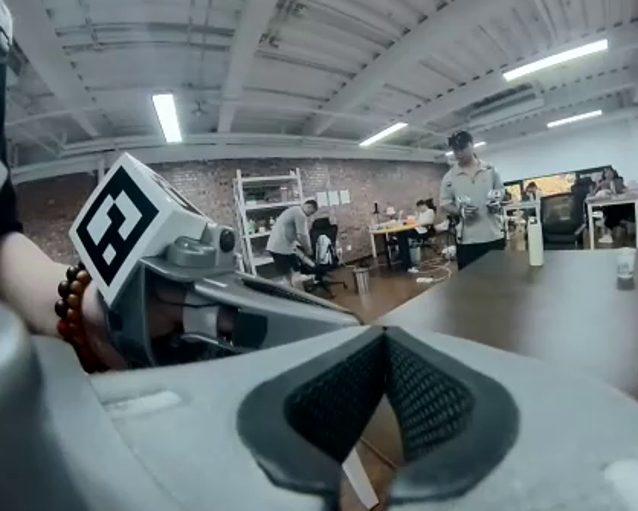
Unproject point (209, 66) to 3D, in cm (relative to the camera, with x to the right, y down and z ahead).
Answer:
(-140.2, -204.4, 214.0)

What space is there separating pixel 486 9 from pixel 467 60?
4.582ft

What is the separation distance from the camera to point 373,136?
3.62 meters

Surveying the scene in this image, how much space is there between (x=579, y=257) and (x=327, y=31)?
2.81 m

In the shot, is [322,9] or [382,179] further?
[382,179]

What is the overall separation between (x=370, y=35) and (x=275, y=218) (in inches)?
116.83

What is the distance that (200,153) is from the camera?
3690mm

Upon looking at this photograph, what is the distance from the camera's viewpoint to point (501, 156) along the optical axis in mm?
4159

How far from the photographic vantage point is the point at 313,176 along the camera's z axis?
468.1 centimetres

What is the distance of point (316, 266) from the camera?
3242 millimetres

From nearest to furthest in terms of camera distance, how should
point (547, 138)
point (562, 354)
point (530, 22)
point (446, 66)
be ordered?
point (562, 354), point (530, 22), point (446, 66), point (547, 138)

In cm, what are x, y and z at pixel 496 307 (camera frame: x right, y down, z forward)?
(51.3, 17.9, 55.8)

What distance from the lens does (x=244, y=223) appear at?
11.579ft

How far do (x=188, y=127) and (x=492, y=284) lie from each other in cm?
458.9

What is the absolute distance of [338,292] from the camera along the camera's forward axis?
11.344ft

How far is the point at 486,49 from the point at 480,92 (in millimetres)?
873

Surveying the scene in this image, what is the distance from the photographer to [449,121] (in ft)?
12.37

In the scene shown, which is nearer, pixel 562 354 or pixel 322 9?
pixel 562 354

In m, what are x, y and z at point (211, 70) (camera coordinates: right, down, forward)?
(-1.414, -2.051, 2.225)

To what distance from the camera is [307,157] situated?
4.59 metres

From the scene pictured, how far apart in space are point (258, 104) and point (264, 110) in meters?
0.96

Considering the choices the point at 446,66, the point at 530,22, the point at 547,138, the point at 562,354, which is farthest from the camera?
the point at 547,138

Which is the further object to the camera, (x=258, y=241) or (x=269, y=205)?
(x=258, y=241)
